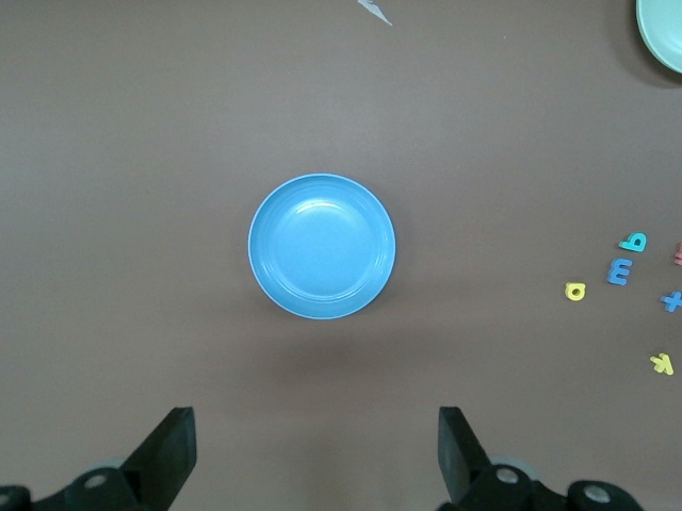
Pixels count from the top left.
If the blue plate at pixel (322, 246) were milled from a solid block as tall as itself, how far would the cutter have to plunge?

2 cm.

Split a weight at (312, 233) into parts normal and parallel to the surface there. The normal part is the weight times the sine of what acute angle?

89°.

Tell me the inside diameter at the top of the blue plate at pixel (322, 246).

18 cm.

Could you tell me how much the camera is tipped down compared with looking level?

82°.

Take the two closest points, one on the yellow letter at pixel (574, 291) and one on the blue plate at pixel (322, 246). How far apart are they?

25 cm.

